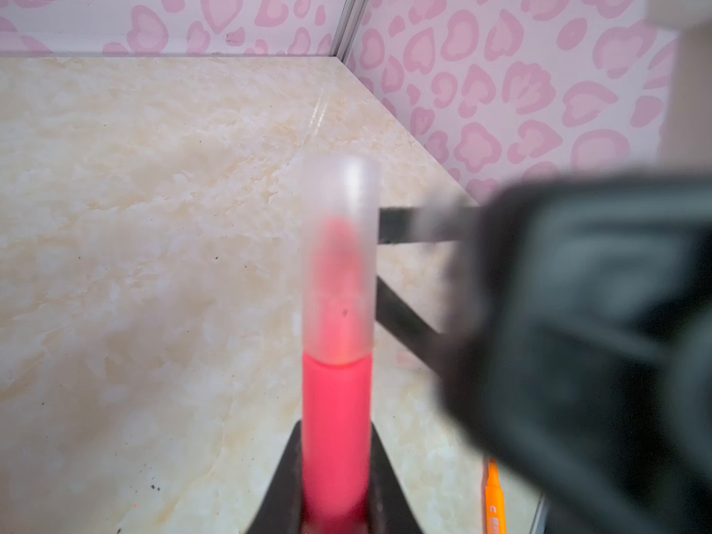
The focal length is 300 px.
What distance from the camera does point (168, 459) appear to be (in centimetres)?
20.3

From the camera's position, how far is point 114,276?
24.5 cm

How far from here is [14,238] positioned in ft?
0.738

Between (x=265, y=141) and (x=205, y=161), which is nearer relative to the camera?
(x=205, y=161)

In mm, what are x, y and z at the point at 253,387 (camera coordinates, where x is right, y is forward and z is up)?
(-90, 253, -98)

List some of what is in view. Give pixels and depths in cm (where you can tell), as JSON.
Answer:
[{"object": "pink-red pen", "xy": [333, 426], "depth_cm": 5.8}, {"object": "clear pen cap", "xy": [339, 259]}]

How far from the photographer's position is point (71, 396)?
0.639ft

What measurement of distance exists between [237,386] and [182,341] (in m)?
0.059

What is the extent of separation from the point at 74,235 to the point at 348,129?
1.383ft

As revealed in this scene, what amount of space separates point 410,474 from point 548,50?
60.1 cm

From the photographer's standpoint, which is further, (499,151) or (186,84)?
(499,151)

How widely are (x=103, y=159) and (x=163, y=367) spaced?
22.4cm

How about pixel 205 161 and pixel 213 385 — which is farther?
pixel 205 161

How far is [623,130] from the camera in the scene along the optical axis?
1.587ft

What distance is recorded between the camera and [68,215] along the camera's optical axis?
0.253 m

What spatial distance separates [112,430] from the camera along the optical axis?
19.6 cm

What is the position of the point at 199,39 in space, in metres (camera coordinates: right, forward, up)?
(-0.262, 0.476, 0.354)

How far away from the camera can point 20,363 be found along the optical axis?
0.191 m
